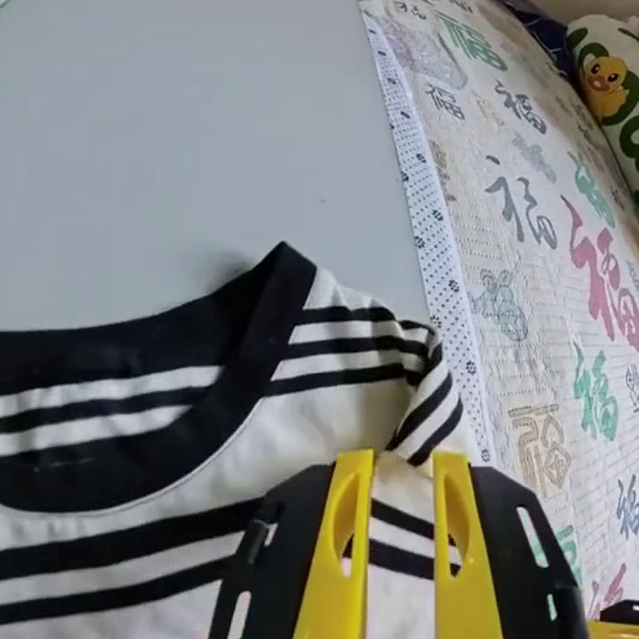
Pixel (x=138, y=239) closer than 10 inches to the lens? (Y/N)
Y
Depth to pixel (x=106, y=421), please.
Pixel (x=106, y=421) sits about 5.1 inches away.
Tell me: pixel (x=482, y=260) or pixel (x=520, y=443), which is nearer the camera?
Pixel (x=520, y=443) is the nearer one.
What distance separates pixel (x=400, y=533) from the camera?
5.9 inches, roughly.
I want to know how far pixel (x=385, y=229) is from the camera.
Somewhere near 9.1 inches.
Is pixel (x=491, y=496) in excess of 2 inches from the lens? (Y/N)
Y
